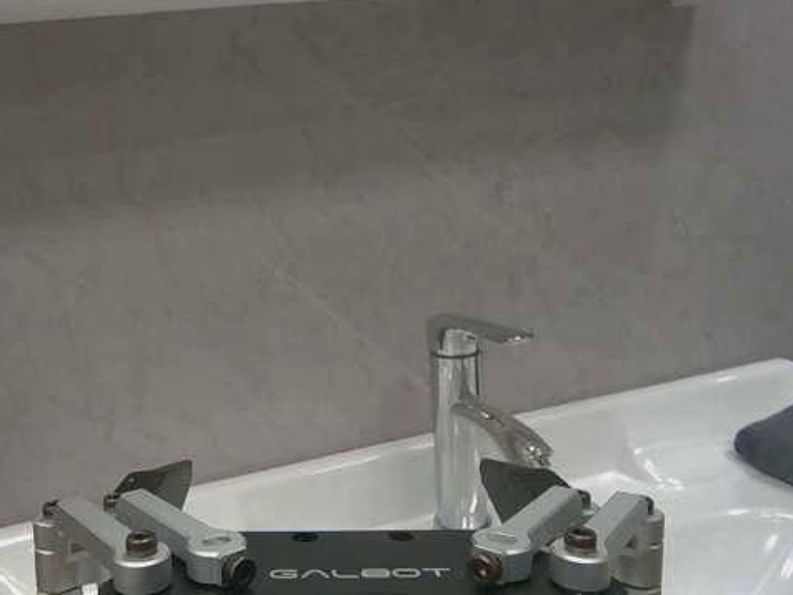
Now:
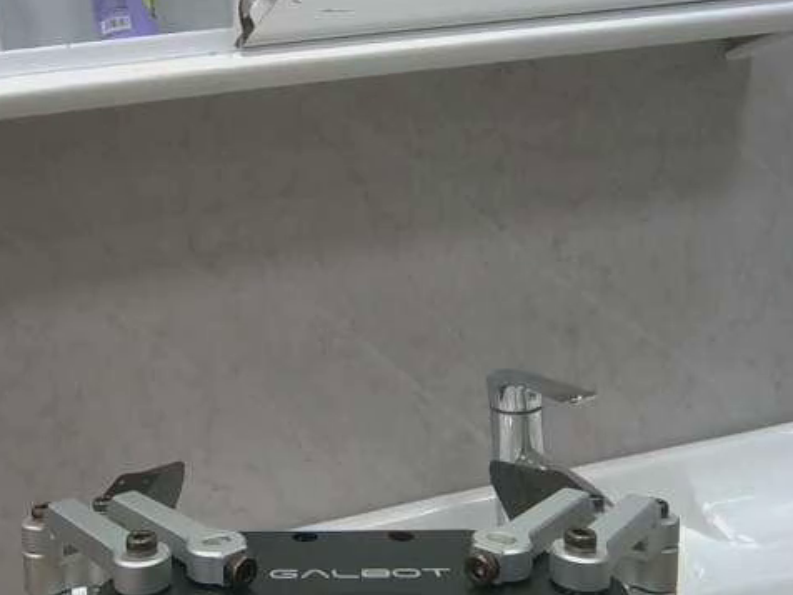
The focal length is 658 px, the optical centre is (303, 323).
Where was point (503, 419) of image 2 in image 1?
[443, 364]
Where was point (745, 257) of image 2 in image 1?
[683, 207]
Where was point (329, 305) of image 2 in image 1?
[266, 248]
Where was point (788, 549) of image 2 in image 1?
[712, 490]
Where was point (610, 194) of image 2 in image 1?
[554, 139]
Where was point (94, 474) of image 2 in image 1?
[16, 424]
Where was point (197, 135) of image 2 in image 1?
[125, 62]
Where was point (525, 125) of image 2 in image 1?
[470, 65]
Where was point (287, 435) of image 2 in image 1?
[222, 383]
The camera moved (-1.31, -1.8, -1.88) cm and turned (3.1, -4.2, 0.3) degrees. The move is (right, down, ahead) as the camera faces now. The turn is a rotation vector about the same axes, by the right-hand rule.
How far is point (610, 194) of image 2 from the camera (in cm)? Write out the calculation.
Match in image 1: (554, 139)
Lens distortion: small
Corrected for the turn = (554, 139) rotated by (-3.1, 4.2, -0.3) degrees = (606, 170)
Parallax in y = 170 − 194 = -24 px
Pixels from centre = 170 − 323 = -153 px
Depth = (focal length × move down − pixels from centre × move ahead) / parallax = (658 × (-1.8) − (-153) × (-1.88)) / (-24) = (-1184.4 − 287.64) / (-24) = -1472.04 / (-24) = 61.3 cm
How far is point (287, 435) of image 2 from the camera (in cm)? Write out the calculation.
Match in image 1: (222, 383)
Lens distortion: small
Corrected for the turn = (222, 383) rotated by (-3.1, 4.2, -0.3) degrees = (271, 419)
Parallax in x = 271 − 287 = -16 px
Pixels from centre = 271 − 303 = -32 px
Depth = (focal length × move right − pixels from centre × move ahead) / parallax = (658 × (-1.31) − (-32) × (-1.88)) / (-16) = (-861.98 − 60.16) / (-16) = -922.14 / (-16) = 57.6 cm
